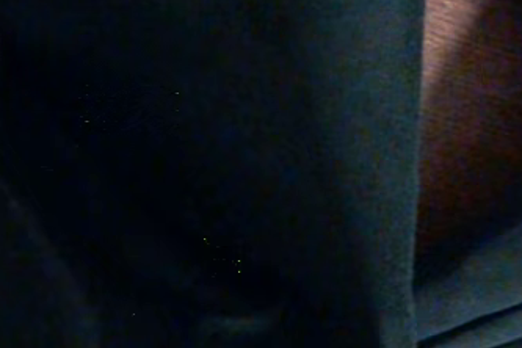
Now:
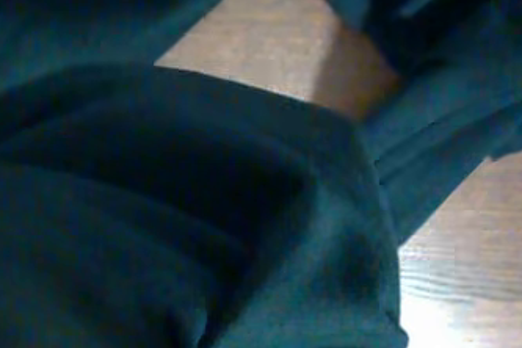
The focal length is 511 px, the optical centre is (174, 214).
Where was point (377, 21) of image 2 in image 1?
out of view
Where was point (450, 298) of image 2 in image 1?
out of view
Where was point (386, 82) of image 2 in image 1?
out of view
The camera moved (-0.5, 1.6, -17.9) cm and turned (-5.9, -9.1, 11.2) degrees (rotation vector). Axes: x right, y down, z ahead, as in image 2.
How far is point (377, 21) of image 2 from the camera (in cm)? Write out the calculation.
Same point in image 1: out of view, so can't triangulate
Estimated depth ≈ 28.1 cm
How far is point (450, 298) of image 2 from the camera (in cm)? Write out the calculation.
Same point in image 1: out of view, so can't triangulate
Estimated depth ≈ 34.7 cm
